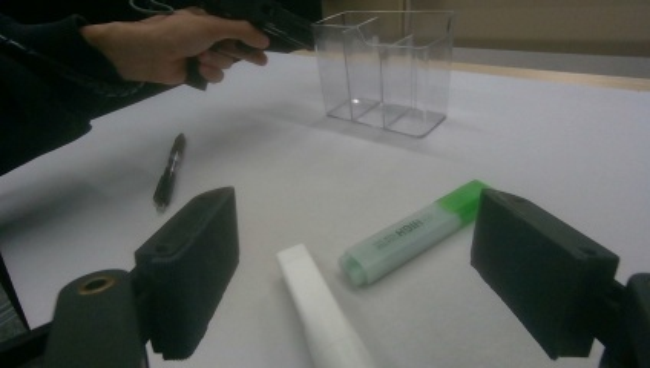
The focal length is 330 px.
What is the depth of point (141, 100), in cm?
54.5
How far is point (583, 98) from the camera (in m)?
0.346
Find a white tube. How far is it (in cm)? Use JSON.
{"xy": [338, 348], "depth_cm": 14.4}
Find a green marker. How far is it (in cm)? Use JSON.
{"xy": [373, 256], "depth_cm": 19.5}
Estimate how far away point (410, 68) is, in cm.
28.9
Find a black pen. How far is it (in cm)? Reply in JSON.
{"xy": [166, 183], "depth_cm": 30.9}
